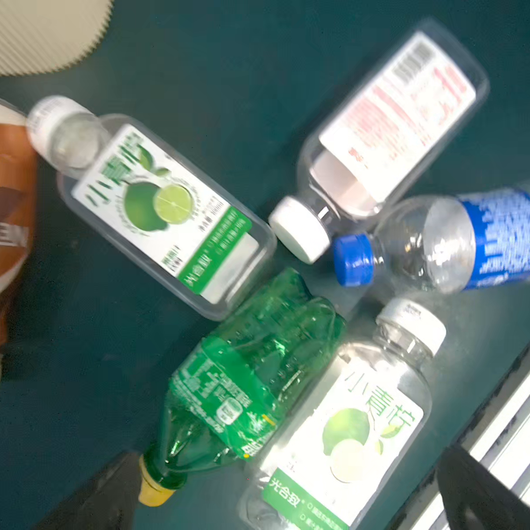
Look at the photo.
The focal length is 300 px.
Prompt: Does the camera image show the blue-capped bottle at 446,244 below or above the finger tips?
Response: The blue-capped bottle at 446,244 appears above the finger tips in the camera image.

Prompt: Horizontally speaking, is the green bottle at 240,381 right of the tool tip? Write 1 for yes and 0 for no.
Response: 0

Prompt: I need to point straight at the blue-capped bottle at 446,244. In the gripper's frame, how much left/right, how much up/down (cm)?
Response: Move 9.3 centimetres to the right and 3.3 centimetres up.

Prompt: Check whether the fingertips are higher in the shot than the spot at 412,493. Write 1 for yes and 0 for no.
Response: 1.

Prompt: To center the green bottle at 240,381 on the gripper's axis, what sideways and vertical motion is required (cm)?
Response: Aligning the claw with the green bottle at 240,381 in gripper coordinates takes 2.5 centimetres to the left and 3.4 centimetres down.

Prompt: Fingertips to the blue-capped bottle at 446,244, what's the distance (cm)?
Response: roughly 13.9 centimetres

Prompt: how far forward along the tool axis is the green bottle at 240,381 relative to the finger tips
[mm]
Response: 69 millimetres in the pointing direction.

